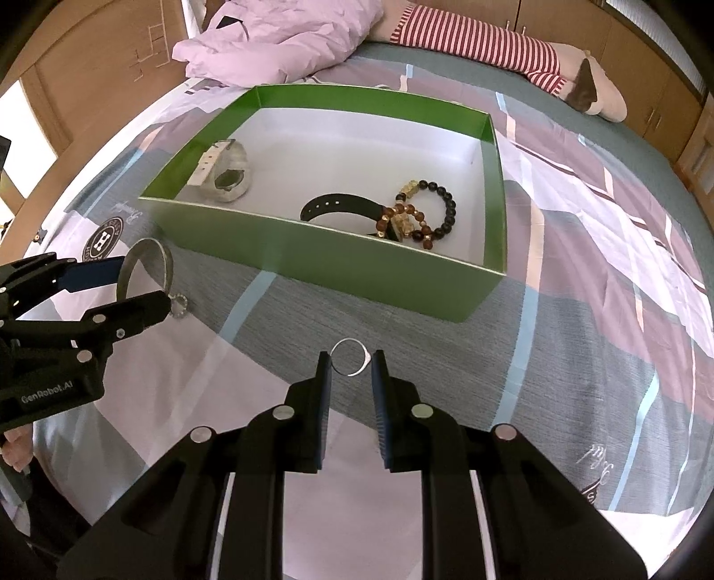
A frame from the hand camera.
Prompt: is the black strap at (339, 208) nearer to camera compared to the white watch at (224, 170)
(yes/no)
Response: Yes

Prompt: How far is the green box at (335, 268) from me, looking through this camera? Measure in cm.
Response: 17.7 centimetres

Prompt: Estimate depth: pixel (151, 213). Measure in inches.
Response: 7.2 inches

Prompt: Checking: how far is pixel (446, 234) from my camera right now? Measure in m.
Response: 0.227 metres

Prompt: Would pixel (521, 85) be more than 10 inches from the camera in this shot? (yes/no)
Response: Yes

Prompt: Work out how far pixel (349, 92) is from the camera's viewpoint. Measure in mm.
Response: 240 millimetres

